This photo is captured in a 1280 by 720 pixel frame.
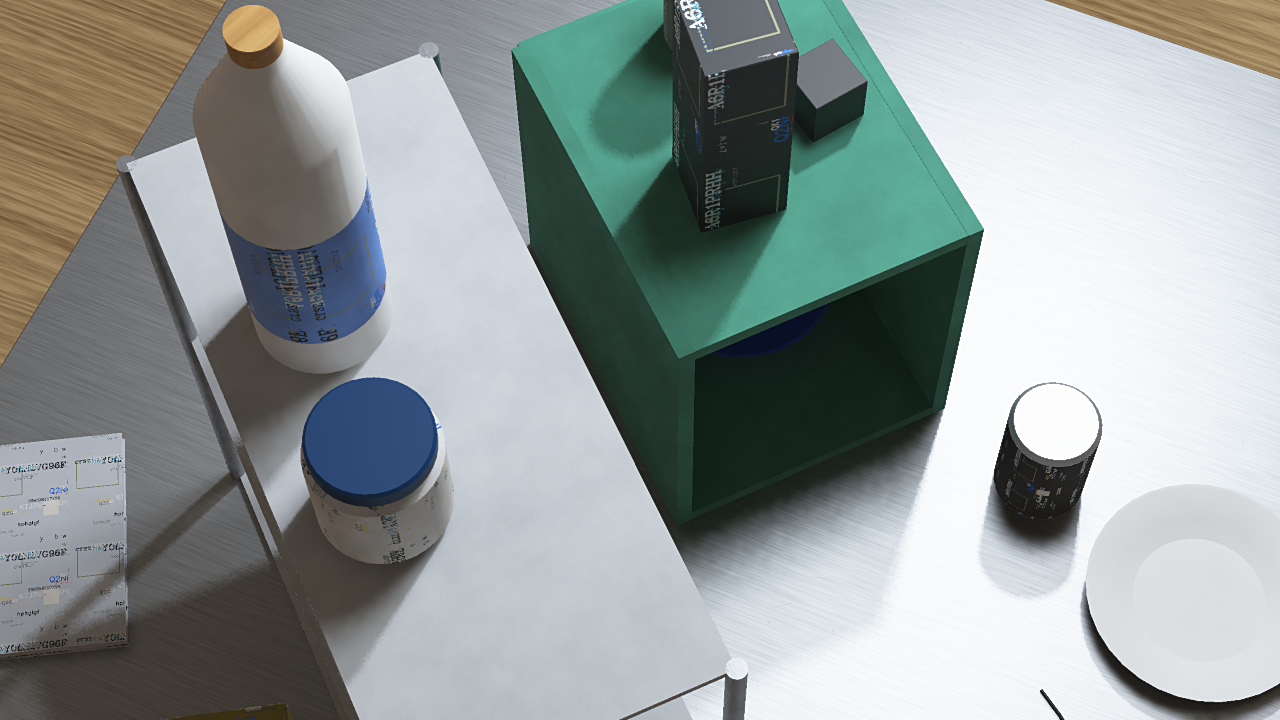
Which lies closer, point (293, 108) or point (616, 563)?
point (293, 108)

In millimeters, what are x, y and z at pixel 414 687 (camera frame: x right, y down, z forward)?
(-133, 193, 1469)

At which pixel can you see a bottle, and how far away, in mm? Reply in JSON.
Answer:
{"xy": [293, 197], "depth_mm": 1380}

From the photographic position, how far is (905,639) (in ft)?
6.540

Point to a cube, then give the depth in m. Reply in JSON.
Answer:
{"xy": [828, 91], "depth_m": 1.829}

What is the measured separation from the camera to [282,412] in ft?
5.097

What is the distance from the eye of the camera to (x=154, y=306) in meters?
2.141

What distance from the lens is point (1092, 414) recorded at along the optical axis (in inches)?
77.23

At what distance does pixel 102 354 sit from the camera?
6.955 ft

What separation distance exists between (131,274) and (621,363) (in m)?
0.462

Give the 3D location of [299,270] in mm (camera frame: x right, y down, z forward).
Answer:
(-198, -52, 1450)

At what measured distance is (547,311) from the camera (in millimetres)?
1585

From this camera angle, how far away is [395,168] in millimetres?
1635

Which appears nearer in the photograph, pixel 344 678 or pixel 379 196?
pixel 344 678

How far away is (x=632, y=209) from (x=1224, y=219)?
61.2 centimetres

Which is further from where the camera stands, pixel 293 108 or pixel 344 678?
pixel 344 678

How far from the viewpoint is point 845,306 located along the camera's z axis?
6.953 feet

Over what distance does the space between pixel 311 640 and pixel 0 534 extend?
0.897 feet

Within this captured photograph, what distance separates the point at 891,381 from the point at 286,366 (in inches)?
26.55
